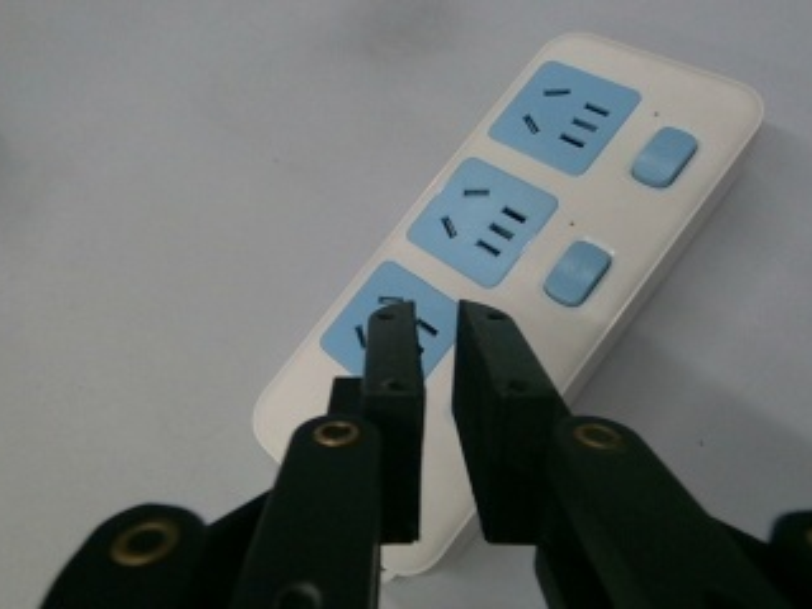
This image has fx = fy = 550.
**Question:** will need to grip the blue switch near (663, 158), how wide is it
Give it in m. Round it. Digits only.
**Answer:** 0.01

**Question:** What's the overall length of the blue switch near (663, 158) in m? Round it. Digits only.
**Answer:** 0.02

